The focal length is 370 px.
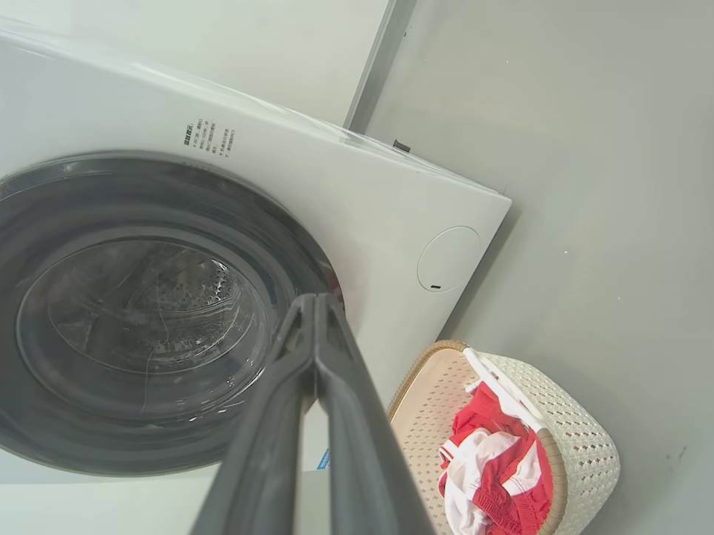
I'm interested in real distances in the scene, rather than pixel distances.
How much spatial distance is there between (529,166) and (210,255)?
0.478 m

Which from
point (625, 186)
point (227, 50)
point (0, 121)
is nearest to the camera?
point (0, 121)

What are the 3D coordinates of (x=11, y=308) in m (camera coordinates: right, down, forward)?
(-0.389, 0.045, 0.378)

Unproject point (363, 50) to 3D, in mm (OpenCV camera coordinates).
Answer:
(15, -561, 993)

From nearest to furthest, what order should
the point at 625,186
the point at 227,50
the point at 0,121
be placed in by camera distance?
the point at 0,121 → the point at 625,186 → the point at 227,50

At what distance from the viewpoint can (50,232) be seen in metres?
0.355

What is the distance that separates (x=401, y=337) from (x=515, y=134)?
37.4cm

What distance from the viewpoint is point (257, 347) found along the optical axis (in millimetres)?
532

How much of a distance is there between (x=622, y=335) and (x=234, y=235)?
44.6cm

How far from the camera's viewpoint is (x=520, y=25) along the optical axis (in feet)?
2.162

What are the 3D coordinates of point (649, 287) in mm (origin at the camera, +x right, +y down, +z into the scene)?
(306, 22, 397)

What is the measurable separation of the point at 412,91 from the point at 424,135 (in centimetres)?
16.8

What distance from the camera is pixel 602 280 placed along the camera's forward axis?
1.458 feet

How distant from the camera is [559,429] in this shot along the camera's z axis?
13.06 inches

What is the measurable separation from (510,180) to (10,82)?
624mm

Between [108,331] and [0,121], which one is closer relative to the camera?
[0,121]

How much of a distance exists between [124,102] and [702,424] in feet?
2.011

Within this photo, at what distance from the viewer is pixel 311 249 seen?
442 millimetres

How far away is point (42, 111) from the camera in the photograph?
0.322 m

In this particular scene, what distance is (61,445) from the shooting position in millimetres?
450

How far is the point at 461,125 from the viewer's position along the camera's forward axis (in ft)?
2.476

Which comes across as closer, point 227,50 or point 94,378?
point 94,378

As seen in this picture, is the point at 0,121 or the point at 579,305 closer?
the point at 0,121
